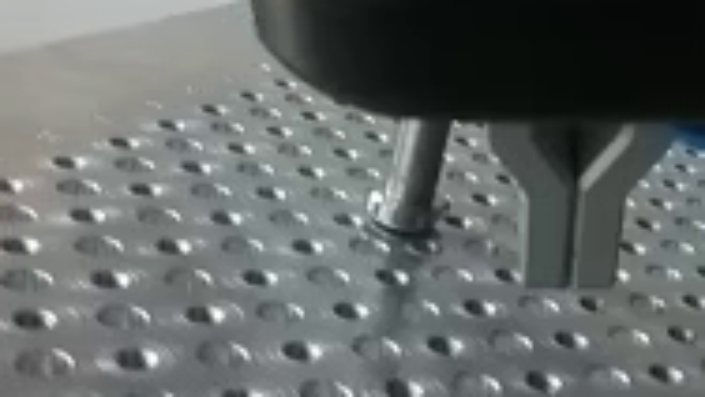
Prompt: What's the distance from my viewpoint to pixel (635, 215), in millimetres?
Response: Close to 299 millimetres.

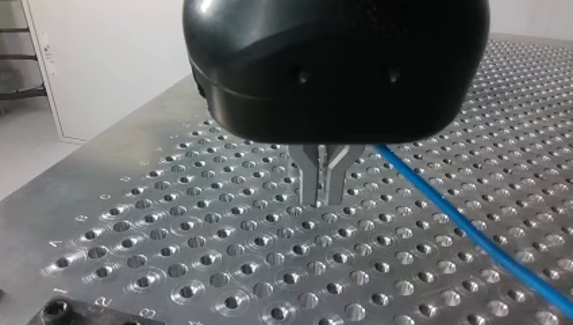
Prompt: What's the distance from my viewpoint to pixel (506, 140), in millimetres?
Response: Close to 327 millimetres.

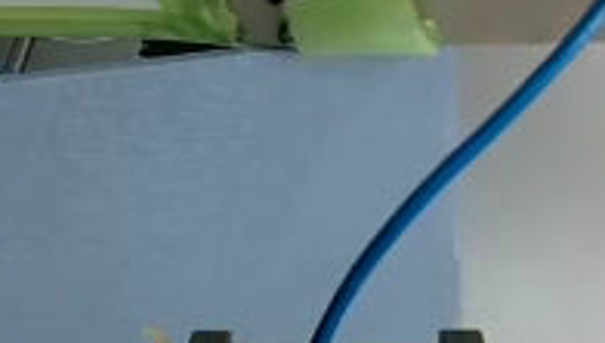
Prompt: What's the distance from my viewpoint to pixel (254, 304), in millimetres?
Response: Close to 735 millimetres.

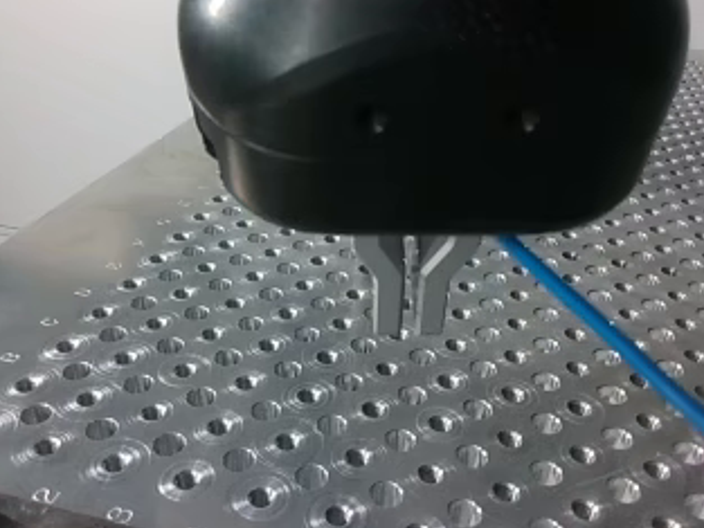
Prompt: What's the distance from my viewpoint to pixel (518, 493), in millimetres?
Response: Close to 177 millimetres.

